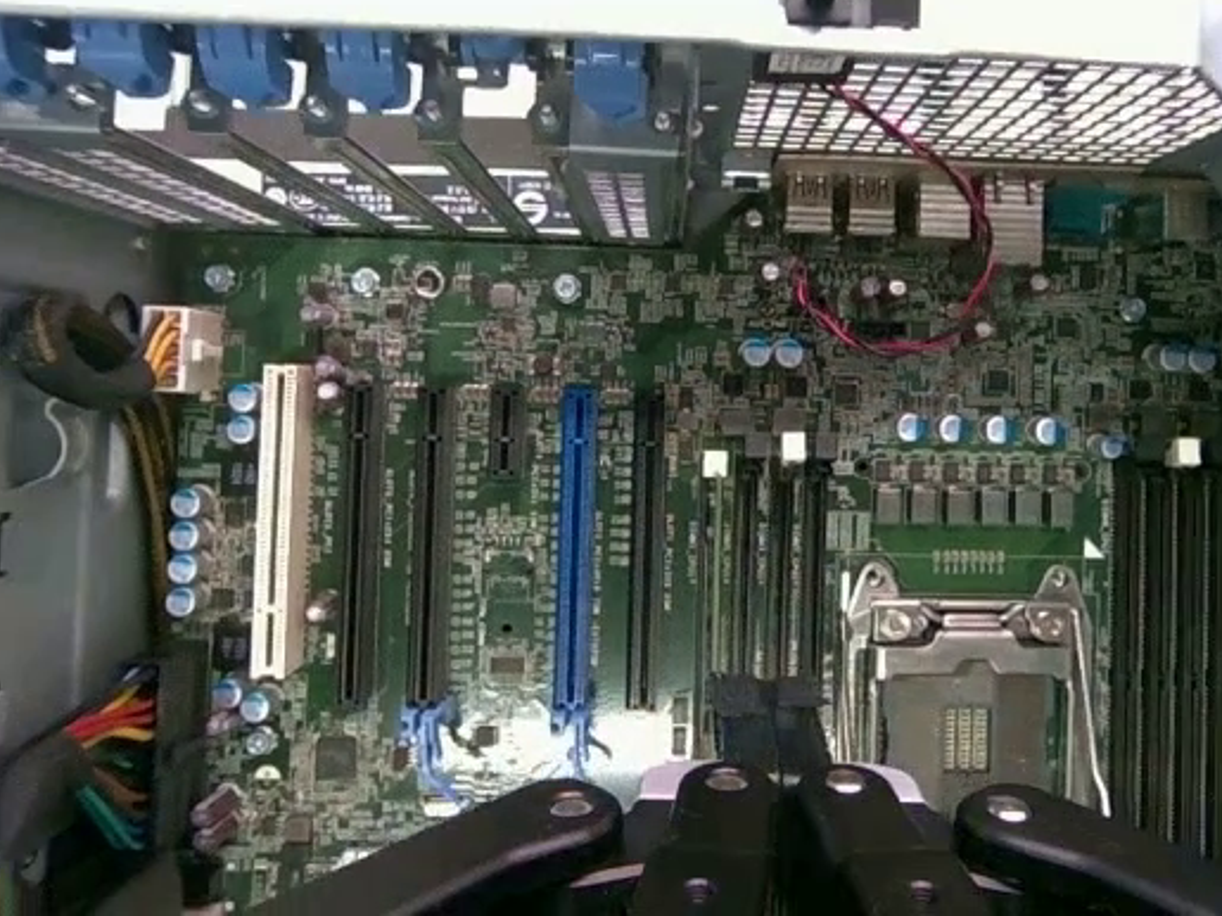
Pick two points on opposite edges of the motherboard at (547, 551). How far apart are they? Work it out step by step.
True span ≈ 30.1 cm
Endpoints: (188, 571), (1214, 515)
Span in the image = √((1214 - 188)² + (571 - 515)²) = 1028 px
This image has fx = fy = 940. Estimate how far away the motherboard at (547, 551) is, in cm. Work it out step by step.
Distance from the camera = focal length · true span / span in the image = 940 · 30.1 / 1028 = 27.5 cm
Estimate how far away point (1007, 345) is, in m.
0.284
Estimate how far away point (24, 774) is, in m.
0.206
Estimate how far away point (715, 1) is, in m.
0.129
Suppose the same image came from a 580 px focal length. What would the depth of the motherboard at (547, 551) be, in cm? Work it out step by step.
Distance from the camera = focal length · true span / span in the image = 580 · 30.1 / 1028 = 17.0 cm
